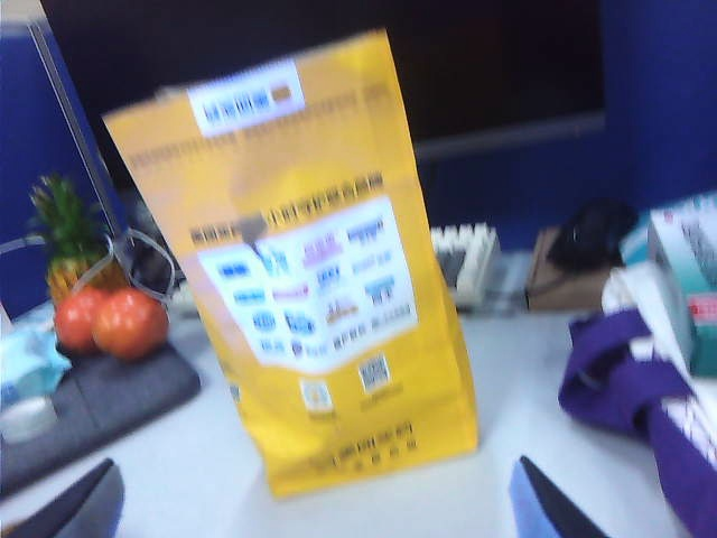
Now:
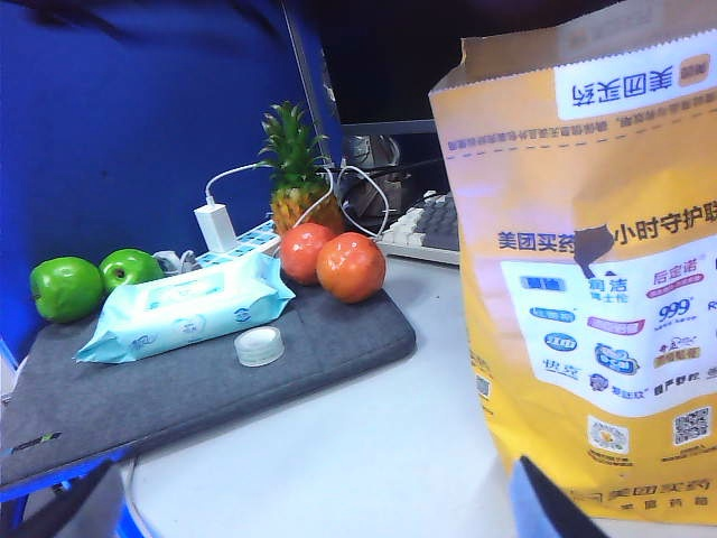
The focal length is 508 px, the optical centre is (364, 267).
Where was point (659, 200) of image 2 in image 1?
[292, 190]
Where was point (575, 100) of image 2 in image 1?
[207, 117]
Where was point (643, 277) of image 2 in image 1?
[296, 248]
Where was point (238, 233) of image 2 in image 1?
[12, 316]
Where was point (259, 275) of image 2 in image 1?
[30, 350]
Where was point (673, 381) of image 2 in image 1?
[348, 336]
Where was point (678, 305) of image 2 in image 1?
[330, 271]
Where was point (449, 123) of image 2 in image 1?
[128, 145]
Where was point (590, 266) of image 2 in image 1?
[257, 245]
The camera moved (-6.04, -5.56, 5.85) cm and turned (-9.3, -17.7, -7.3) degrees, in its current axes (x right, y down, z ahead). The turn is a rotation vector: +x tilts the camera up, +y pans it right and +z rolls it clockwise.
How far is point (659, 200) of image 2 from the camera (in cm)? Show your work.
Match in image 1: (292, 190)
Lens distortion: small
Corrected for the turn = (292, 190) rotated by (9.3, 17.7, 7.3) degrees = (467, 103)
Parallax in x = 467 - 659 = -192 px
Pixels from centre = 467 - 364 = 103 px
Depth = (focal length * move right - pixels from centre * move ahead) / parallax = (508 * (-6.04) - 103 * 5.85) / (-192) = (-3068.32 - 602.55) / (-192) = -3670.87 / (-192) = 19.1 cm
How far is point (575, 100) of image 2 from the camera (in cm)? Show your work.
Match in image 1: (207, 117)
Lens distortion: small
Corrected for the turn = (207, 117) rotated by (9.3, 17.7, 7.3) degrees = (390, 20)
Parallax in x = 390 - 575 = -185 px
Pixels from centre = 390 - 364 = 26 px
Depth = (focal length * move right - pixels from centre * move ahead) / parallax = (508 * (-6.04) - 26 * 5.85) / (-185) = (-3068.32 - 152.1) / (-185) = -3220.42 / (-185) = 17.4 cm
